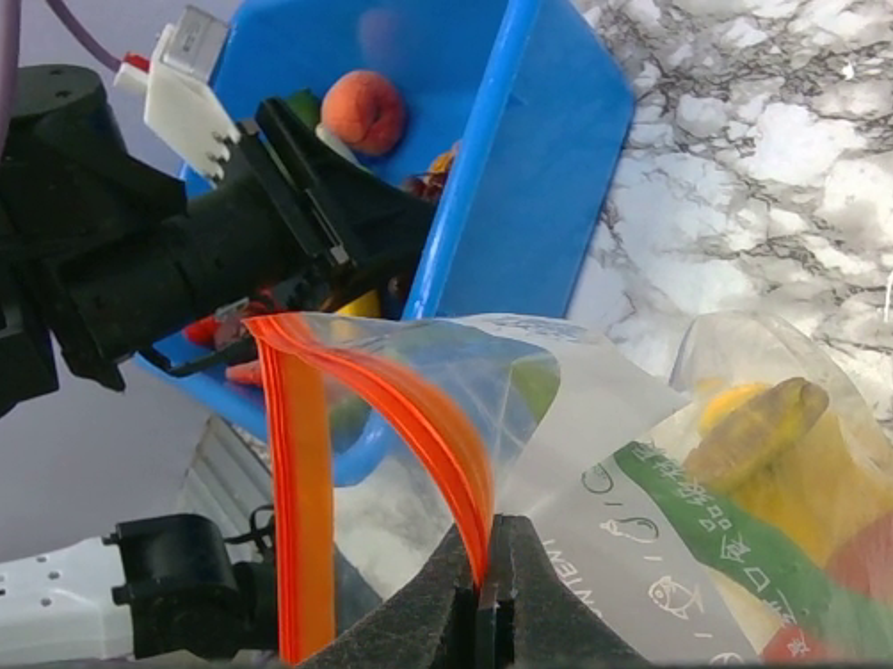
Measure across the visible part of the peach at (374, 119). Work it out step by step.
Physical span ≈ 6.2 cm
Edge pixels: (335, 86), (399, 139)
Span in the image = √((399 − 335)² + (139 − 86)²) = 83 px
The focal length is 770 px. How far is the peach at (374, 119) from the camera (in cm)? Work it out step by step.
Distance = focal length × physical span ÷ span in the image = 770 × 6.2 ÷ 83 = 57.5 cm
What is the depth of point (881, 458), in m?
0.317
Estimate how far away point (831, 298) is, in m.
0.360
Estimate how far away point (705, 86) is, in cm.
43.7
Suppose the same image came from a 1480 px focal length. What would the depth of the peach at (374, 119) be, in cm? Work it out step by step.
Distance = focal length × physical span ÷ span in the image = 1480 × 6.2 ÷ 83 = 110.6 cm
